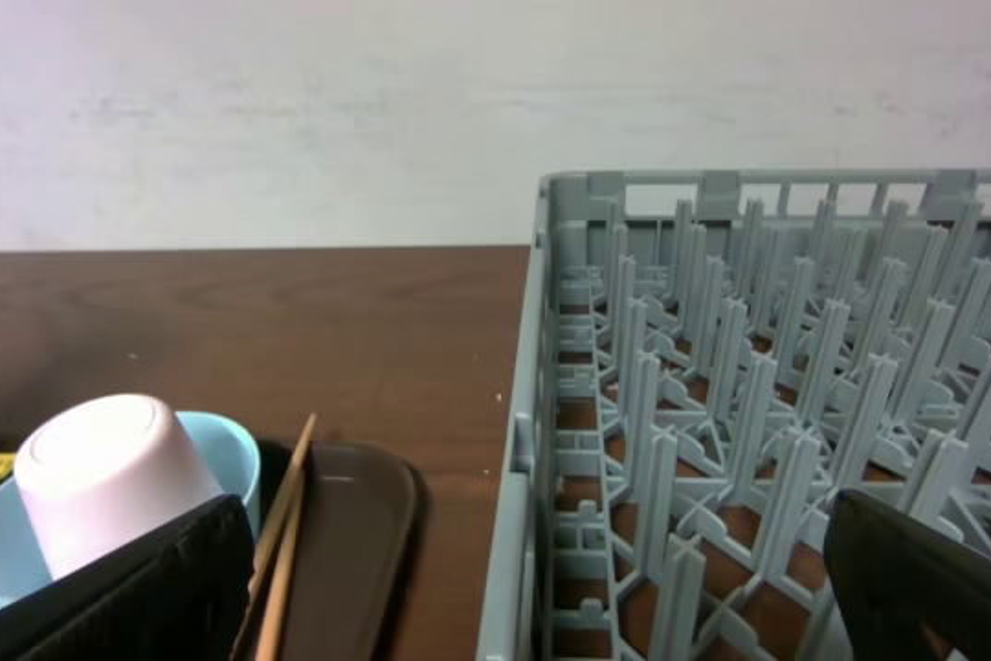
Scanning sideways across the image, starting from which edge, left or right, would the pale round cup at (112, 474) turn up later? right
Is the gripper's left side, from the camera's view, the side facing the pale round cup? yes
Where, left or right, would the tray at (894, 340) be in a top-bottom flipped copy of the picture? right
